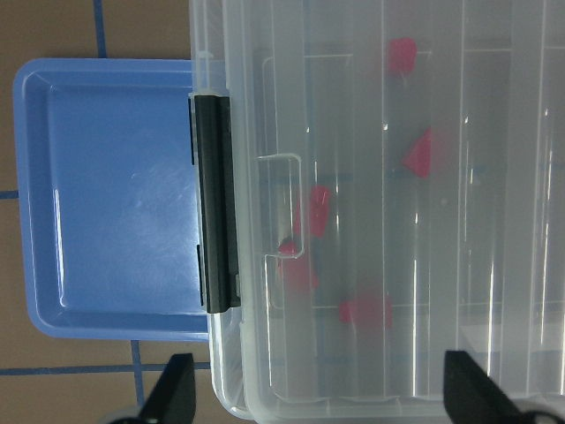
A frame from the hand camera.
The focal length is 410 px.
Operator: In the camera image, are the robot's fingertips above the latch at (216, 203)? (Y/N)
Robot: N.
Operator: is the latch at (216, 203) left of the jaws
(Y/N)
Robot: Y
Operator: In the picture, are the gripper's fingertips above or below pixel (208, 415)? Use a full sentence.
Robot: In the picture, the gripper's fingertips are above pixel (208, 415).
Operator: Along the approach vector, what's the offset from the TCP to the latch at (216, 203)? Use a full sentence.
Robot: The axial distance from the jaws to the latch at (216, 203) is 0.169 m.
